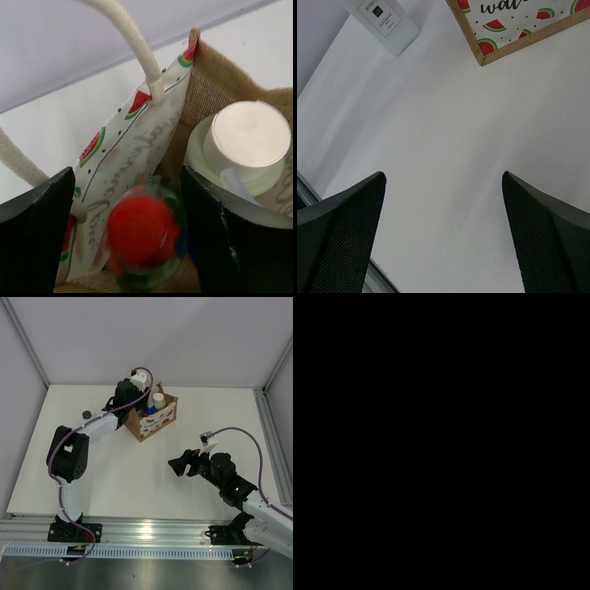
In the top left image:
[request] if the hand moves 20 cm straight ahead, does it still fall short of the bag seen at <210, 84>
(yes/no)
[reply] No.
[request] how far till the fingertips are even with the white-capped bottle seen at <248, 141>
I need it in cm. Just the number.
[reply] 1.1
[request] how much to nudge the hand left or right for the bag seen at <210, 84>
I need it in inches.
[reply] right 2.8
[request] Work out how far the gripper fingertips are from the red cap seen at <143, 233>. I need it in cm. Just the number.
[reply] 4.1
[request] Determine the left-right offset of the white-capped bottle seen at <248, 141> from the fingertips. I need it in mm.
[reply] right 71
